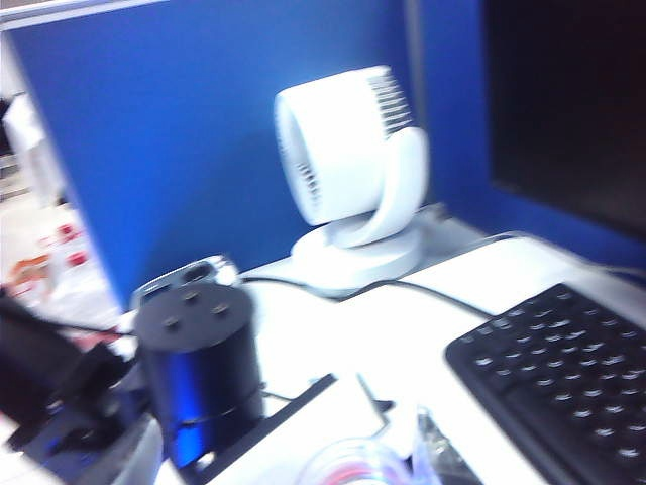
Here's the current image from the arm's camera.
sideways alignment to the keyboard @ (555,368) (m) ... right: 0.194
